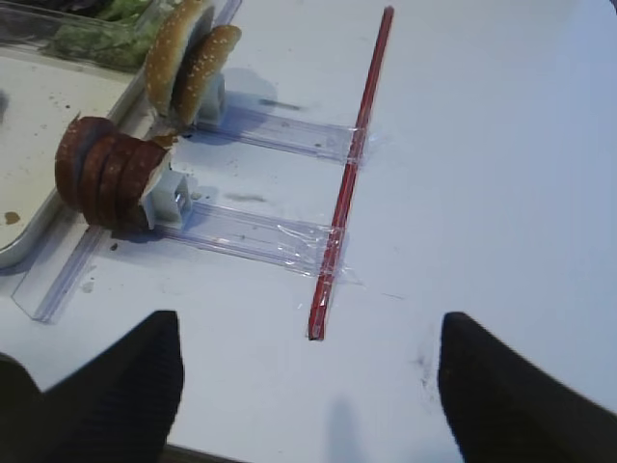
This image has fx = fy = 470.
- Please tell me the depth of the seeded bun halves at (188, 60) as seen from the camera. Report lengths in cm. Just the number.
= 33.2
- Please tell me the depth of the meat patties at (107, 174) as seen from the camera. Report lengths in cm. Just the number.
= 29.1
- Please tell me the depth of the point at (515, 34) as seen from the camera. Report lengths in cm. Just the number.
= 51.4
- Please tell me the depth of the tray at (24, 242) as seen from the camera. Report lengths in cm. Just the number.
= 30.7
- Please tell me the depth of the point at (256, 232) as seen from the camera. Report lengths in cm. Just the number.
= 34.2
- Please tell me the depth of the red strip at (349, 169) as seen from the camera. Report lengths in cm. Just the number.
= 38.4
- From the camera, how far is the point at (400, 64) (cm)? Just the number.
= 47.1
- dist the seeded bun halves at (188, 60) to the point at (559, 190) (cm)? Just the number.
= 30.4
